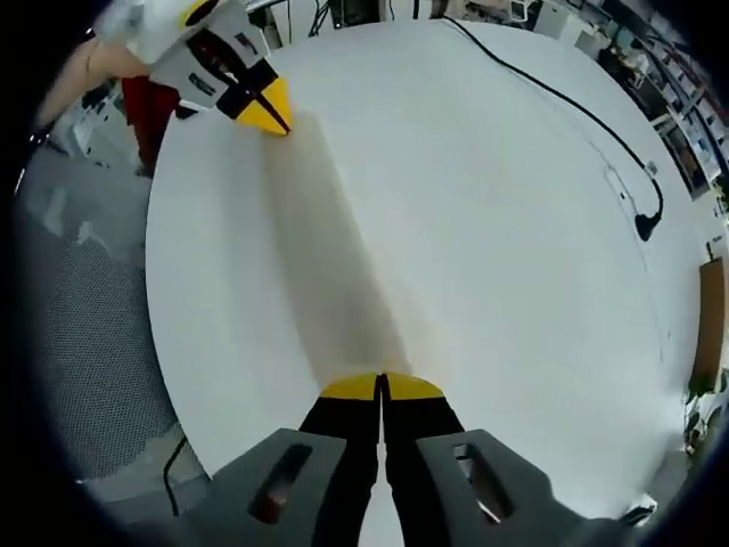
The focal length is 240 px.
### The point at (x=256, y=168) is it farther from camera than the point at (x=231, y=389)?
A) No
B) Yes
B) Yes

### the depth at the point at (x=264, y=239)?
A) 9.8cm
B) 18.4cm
B) 18.4cm

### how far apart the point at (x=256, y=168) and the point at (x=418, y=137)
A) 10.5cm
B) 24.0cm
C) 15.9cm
C) 15.9cm

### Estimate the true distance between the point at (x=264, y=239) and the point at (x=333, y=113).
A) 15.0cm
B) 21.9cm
A) 15.0cm

